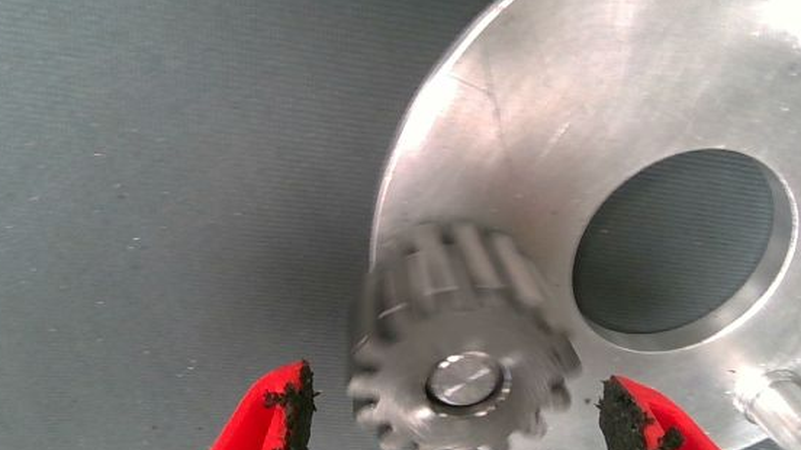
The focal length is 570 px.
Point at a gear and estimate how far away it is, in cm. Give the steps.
Location: (459, 354)
Opposite edges: (349, 392), (546, 299)
Span in pixels = sqrt((546 - 349)^2 + (392 - 299)^2) = 218 px
True span ≈ 3.7 cm
Depth = focal length * true span / span in pixels = 570 * 3.7 / 218 = 9.7 cm
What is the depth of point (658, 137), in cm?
11.4
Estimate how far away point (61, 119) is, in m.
0.11
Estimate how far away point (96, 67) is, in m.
0.10
